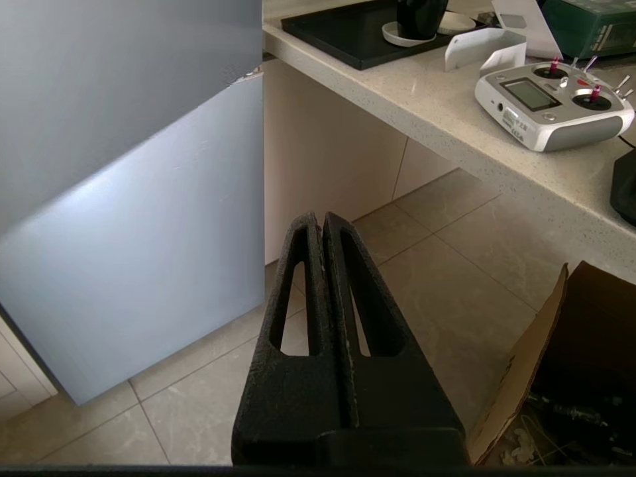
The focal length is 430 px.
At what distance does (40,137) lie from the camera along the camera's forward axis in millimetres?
650

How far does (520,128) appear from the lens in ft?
1.958

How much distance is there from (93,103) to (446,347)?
1150 mm

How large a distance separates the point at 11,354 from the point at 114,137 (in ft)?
2.045

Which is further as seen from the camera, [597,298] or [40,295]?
[597,298]

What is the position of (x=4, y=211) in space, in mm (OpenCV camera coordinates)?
(-523, -45, 678)

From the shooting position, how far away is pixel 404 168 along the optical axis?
5.290 feet

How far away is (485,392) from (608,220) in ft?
2.903

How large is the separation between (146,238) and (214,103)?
322 mm

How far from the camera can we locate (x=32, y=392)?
1.069 metres

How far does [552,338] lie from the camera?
1.257 meters

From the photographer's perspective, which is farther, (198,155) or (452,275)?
(452,275)

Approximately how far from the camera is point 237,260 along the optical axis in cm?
115.0

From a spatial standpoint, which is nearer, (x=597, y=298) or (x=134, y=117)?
(x=134, y=117)

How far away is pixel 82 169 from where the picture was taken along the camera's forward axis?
724 millimetres

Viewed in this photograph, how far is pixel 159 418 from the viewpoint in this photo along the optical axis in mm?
1116

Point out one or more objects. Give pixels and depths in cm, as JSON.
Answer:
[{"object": "open cardboard box", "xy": [588, 371], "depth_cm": 127.0}]

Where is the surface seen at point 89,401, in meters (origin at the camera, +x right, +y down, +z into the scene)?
(-0.625, 0.445, 1.127)
